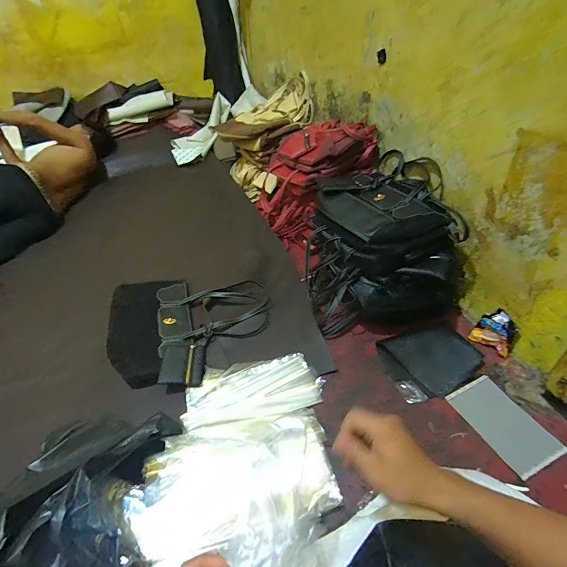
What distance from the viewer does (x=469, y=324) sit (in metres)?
1.03

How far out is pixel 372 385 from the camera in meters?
0.87

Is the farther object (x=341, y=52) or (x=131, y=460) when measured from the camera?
(x=341, y=52)

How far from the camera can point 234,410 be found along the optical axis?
0.82m

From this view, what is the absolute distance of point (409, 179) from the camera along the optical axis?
1.11m

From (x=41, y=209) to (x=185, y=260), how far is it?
2.399 feet

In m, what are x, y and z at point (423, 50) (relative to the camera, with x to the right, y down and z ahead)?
(0.390, -0.649, 0.954)

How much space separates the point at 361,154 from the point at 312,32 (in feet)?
2.30

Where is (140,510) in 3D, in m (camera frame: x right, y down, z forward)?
(-0.276, 0.439, 0.660)

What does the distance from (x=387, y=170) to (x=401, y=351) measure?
679 mm

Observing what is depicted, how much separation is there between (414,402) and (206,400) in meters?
0.51

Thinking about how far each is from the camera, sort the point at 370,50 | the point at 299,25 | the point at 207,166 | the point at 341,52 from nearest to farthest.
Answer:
1. the point at 370,50
2. the point at 341,52
3. the point at 299,25
4. the point at 207,166

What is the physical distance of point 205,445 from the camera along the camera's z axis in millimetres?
708

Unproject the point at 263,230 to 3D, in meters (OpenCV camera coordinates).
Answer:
(-0.083, -0.221, 1.441)

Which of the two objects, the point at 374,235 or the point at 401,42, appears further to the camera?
the point at 401,42

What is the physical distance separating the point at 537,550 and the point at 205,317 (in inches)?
35.84

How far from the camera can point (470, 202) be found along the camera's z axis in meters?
0.92

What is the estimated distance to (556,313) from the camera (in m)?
0.78

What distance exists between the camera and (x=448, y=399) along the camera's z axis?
0.84 metres

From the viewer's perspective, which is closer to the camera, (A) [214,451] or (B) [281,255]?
(A) [214,451]

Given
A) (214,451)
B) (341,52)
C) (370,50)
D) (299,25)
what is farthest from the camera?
(299,25)

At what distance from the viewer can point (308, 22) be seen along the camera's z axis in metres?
1.50

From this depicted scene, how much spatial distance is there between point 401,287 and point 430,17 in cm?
70.5
